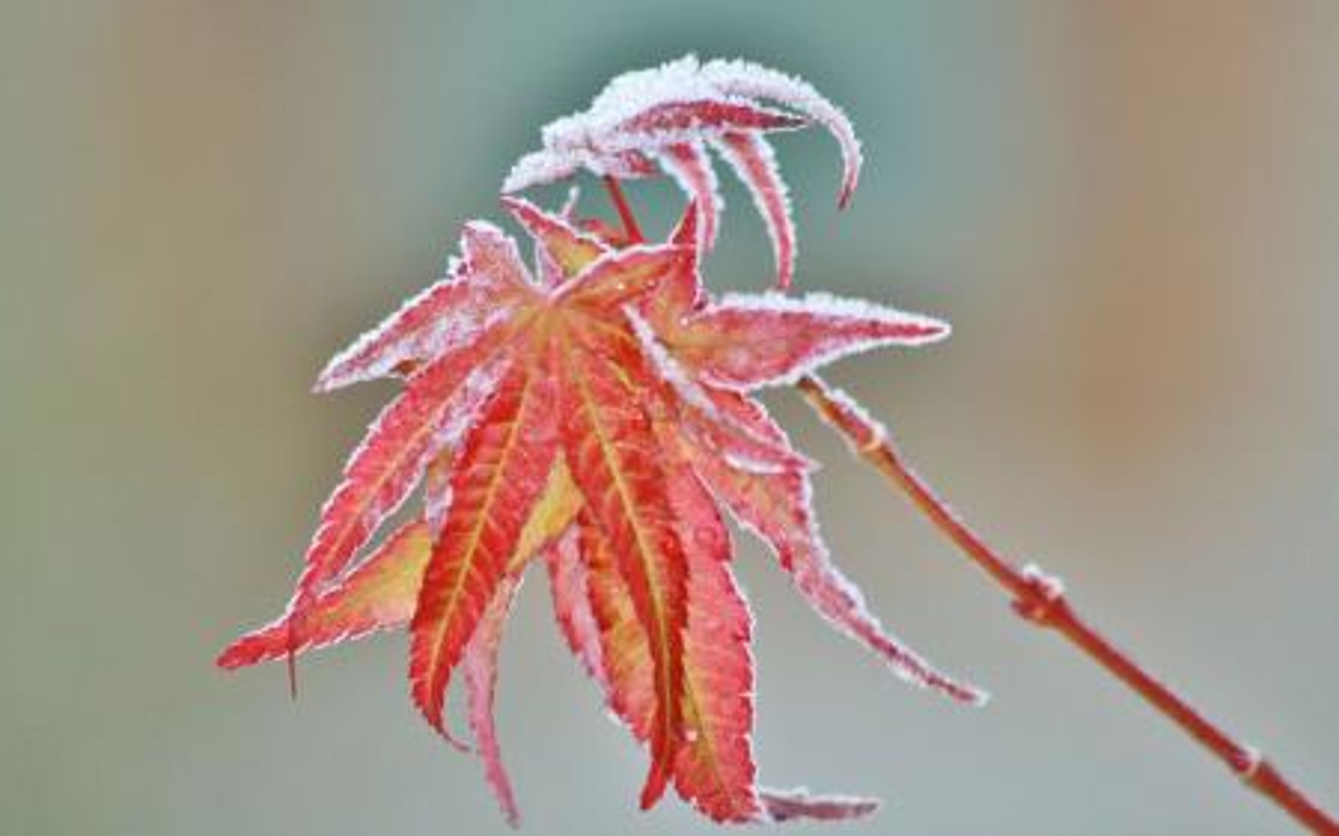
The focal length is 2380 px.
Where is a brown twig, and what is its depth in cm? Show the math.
Position in the image: (1039, 587)
Opposite edges: (605, 182), (1337, 831)
Size in pixels = √((1337 − 605)² + (831 − 182)²) = 978 px
Actual size ≈ 8.7 cm
Distance = focal length × actual size / size in pixels = 2380 × 8.7 / 978 = 21.2 cm
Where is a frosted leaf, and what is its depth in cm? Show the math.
Position in the image: (679, 132)
Opposite edges: (543, 132), (858, 144)
Size in pixels = √((858 − 543)² + (144 − 132)²) = 315 px
Actual size ≈ 2.9 cm
Distance = focal length × actual size / size in pixels = 2380 × 2.9 / 315 = 21.9 cm
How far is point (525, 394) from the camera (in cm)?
22.1
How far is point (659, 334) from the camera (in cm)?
21.9
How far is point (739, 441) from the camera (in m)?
0.214
